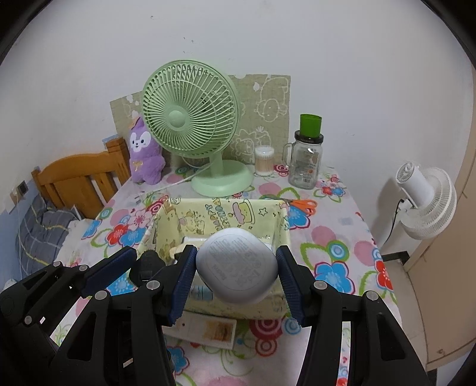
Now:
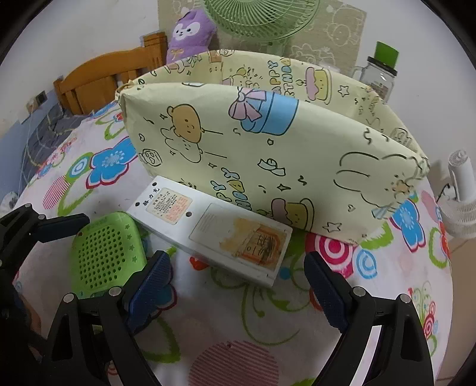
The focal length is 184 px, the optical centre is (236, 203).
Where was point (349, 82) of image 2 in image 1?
[265, 204]
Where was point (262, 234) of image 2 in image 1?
[221, 327]
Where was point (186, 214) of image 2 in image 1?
[182, 324]
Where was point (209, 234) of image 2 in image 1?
[196, 332]
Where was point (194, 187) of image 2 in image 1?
hidden
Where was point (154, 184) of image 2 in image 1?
hidden
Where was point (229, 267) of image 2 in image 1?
[208, 345]
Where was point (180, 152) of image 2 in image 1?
hidden
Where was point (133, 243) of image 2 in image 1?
hidden
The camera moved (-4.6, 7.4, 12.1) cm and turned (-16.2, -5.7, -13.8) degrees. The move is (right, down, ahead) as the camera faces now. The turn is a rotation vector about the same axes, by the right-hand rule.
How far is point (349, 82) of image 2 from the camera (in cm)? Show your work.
Same point in image 1: (265, 204)
Lens distortion: too large to triangulate
Estimated depth ≈ 14.0 cm
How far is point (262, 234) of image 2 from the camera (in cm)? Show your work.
Same point in image 1: (221, 327)
Lens distortion: too large to triangulate
Estimated depth ≈ 11.6 cm
